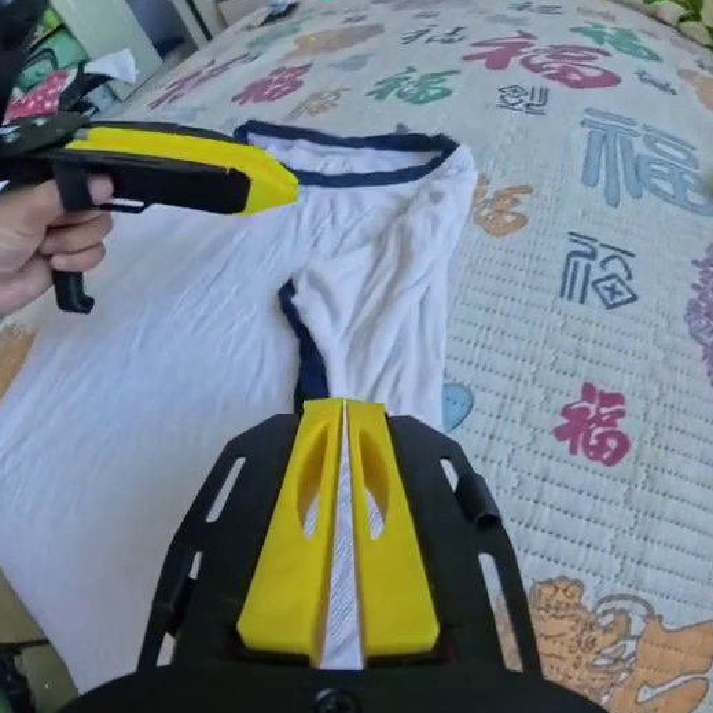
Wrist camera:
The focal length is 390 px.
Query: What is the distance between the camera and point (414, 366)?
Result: Point (414, 366) sits about 0.236 m away.
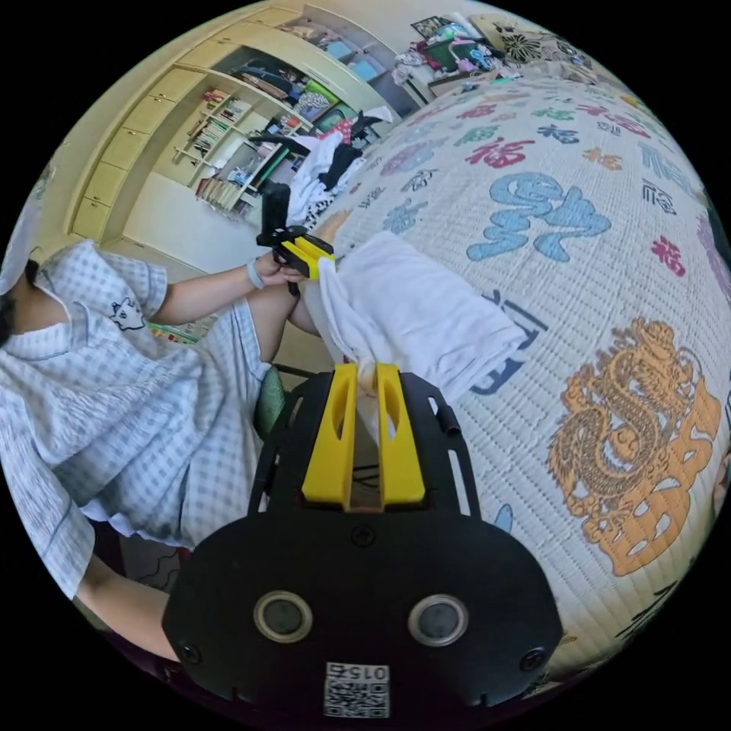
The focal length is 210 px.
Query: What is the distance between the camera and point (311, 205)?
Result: Point (311, 205) sits about 0.535 m away.
